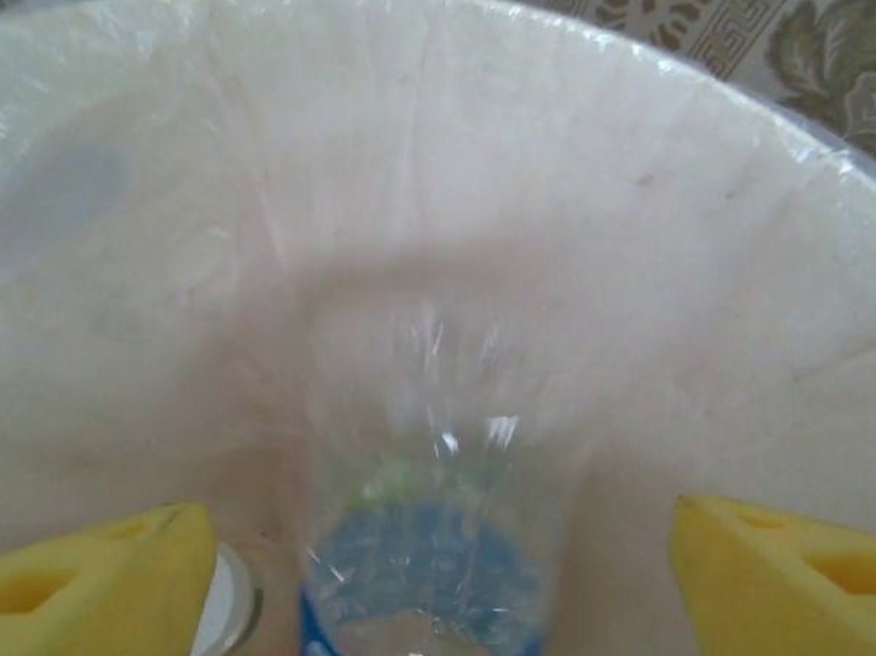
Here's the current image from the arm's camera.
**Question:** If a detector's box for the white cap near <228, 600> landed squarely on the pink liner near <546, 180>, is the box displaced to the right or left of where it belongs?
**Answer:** right

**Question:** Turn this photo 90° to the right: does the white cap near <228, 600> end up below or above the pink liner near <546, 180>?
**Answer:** above

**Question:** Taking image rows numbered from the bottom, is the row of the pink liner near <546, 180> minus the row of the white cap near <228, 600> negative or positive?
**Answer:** positive

